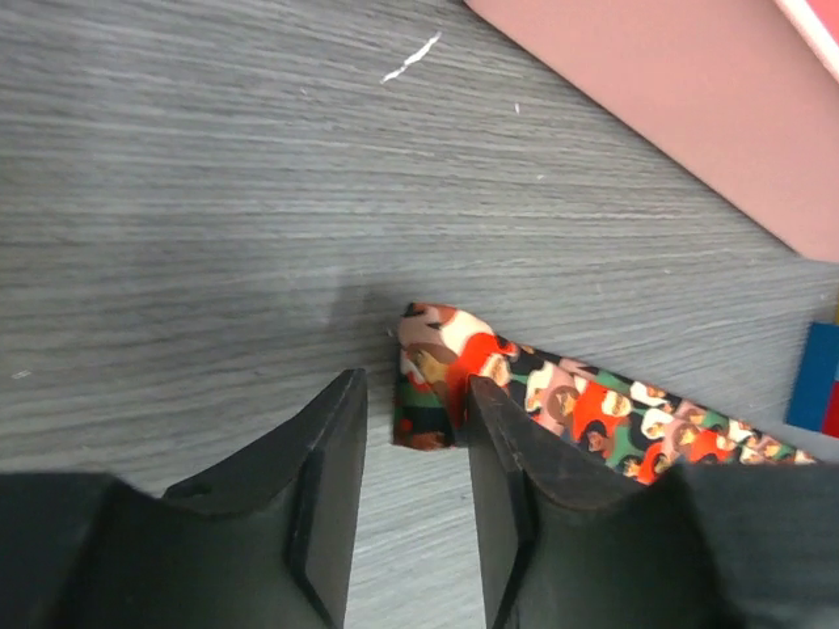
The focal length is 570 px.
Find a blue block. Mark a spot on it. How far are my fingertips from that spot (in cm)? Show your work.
Where the fingertips would meet: pixel (411, 385), depth: about 14.9 cm
Blue block: pixel (826, 337), depth: about 32.8 cm
Forward = object depth - fingertip depth = 32.8 - 14.9 = 17.9 cm
Right of the fingertips: about 23.9 cm
Down from the fingertips: about -0.5 cm
Distance = sqrt(forward^2 + right^2 + down^2) = sqrt(17.9^2 + 23.9^2 + (-0.5)^2) = 29.9 cm
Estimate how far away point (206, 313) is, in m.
0.141
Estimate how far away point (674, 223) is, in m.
0.245
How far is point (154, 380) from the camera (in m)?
0.137
